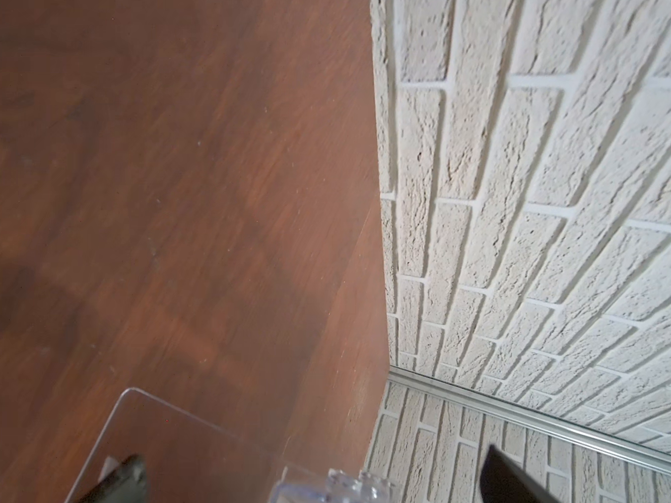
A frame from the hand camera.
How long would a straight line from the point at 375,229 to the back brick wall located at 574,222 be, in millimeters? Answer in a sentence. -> My estimate is 217 mm.
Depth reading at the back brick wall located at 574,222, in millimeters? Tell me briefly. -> About 390 mm.
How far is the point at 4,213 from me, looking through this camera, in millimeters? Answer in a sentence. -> I'd estimate 78 mm.
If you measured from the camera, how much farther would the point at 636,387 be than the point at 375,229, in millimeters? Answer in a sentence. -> The point at 636,387 is farther by 141 mm.
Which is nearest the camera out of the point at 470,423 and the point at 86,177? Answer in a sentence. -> The point at 86,177 is closer to the camera.
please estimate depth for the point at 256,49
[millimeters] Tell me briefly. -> Approximately 159 mm.
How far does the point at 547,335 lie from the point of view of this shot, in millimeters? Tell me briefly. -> Close to 563 mm.
